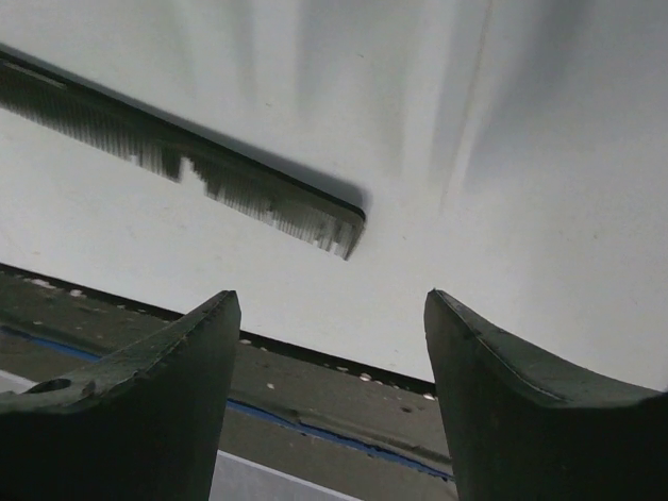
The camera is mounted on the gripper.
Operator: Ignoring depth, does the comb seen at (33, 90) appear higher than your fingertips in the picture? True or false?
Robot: True.
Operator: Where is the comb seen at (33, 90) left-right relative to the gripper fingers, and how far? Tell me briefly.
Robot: Roughly 128 millimetres to the left for the comb seen at (33, 90).
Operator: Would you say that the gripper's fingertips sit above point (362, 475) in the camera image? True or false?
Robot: True.
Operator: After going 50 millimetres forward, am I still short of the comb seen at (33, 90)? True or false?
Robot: true
